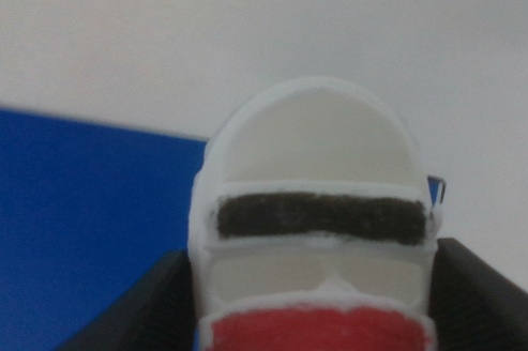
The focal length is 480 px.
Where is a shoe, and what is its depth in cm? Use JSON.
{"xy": [316, 232], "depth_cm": 8.7}
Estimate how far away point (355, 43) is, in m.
0.224
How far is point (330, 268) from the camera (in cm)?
8.7
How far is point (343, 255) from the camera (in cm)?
8.7
